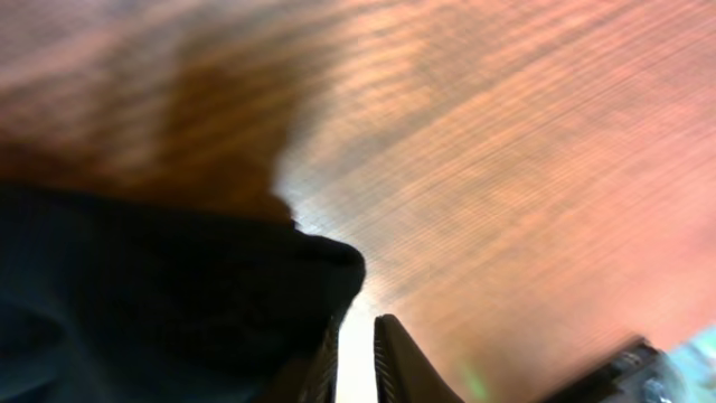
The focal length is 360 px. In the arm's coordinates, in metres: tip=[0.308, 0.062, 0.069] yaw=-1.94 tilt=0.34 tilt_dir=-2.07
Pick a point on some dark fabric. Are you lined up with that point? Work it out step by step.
Dark fabric: pixel (165, 302)
Spot straight below the gripper: (297, 204)
Error right in the image ≈ -0.056 m
Error up in the image ≈ -0.022 m
Image right, in the arm's axes = (cos(yaw), sin(yaw)) = (cos(-1.94), sin(-1.94)) = (-0.361, -0.933)
Image up, in the arm's axes = (-sin(yaw), cos(yaw)) = (0.933, -0.361)
Move = error right × image right + error up × image up = -0.056 × (-0.361, -0.933) + (-0.022) × (0.933, -0.361) = (0.000, 0.060) m
New position = tip + move = (0.308, 0.062) + (0.000, 0.060) = (0.308, 0.122) m
Distance to move = √(0.000² + 0.060²) = 0.060 m
Lined up (within 0.02 m)? 0.060 ≥ 0.02, so no
